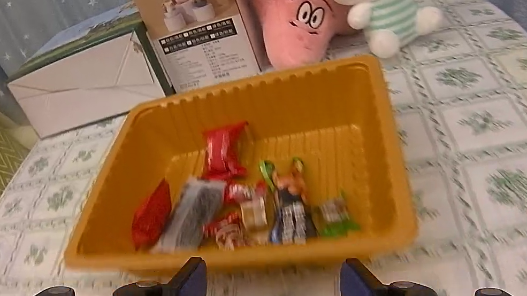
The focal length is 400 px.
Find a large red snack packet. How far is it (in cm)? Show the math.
Position in the image: (151, 217)
Edge pixels: (137, 208), (167, 221)
Size in pixels = sqrt((167 - 137)^2 + (221 - 208)^2) = 33 px
Real size ≈ 2.8 cm
Depth = focal length * real size / size in pixels = 400 * 2.8 / 33 = 33.9 cm
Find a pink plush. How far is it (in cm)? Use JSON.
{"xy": [296, 10], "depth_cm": 48.5}
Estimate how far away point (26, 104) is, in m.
0.56
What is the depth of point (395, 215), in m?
0.24
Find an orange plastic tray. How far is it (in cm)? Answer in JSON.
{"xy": [329, 114], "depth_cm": 39.2}
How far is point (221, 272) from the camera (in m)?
0.32
